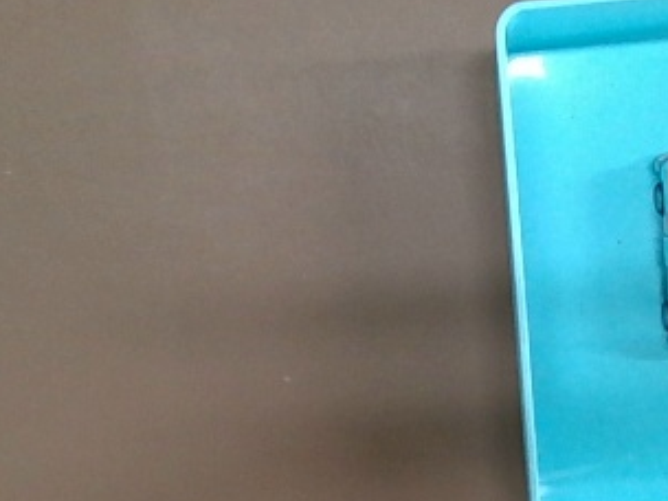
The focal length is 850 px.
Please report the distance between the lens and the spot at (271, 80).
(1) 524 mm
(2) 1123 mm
(1)
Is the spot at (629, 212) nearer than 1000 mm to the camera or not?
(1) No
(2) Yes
(2)
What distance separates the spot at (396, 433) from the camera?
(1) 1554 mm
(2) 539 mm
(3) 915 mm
(2)
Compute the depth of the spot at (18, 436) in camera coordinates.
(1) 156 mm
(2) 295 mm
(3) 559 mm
(3)
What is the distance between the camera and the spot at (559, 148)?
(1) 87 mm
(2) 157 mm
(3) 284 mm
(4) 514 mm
(4)
